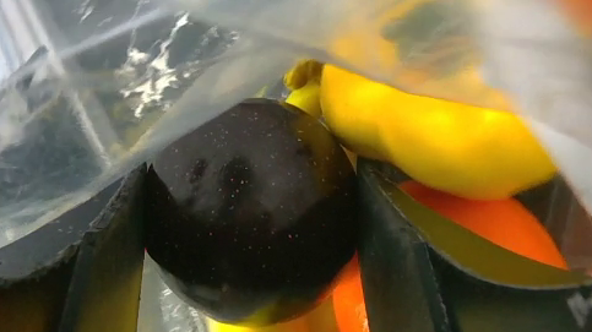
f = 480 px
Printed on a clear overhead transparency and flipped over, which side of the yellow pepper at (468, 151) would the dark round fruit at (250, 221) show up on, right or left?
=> right
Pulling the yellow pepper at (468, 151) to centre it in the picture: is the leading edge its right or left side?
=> left
